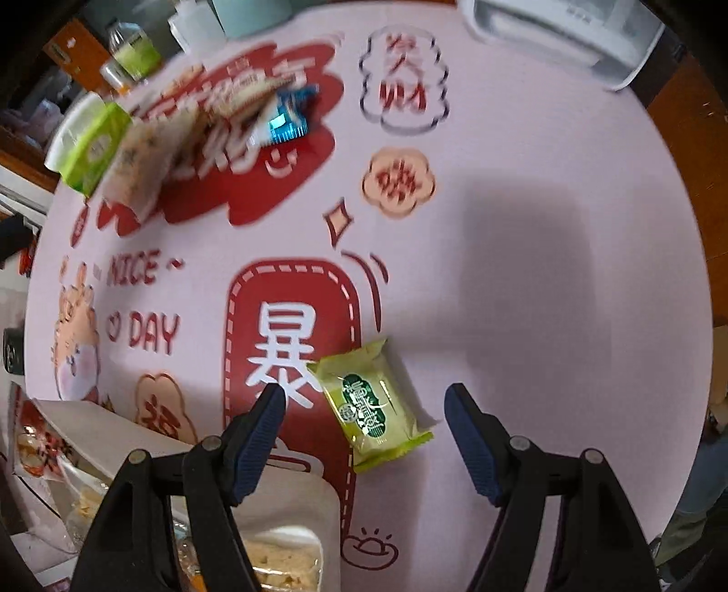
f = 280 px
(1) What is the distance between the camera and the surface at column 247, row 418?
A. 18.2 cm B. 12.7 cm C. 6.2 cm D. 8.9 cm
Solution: D.
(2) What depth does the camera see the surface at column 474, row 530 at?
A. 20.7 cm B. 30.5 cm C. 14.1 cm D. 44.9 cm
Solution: C.
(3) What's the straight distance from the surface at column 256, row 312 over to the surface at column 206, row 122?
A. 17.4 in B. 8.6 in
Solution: B.
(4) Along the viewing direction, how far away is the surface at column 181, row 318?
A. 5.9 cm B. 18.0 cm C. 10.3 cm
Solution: B.
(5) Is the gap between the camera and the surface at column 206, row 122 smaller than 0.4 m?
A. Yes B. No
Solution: A.
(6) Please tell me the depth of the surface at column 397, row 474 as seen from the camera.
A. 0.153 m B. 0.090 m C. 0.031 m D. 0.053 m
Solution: A.
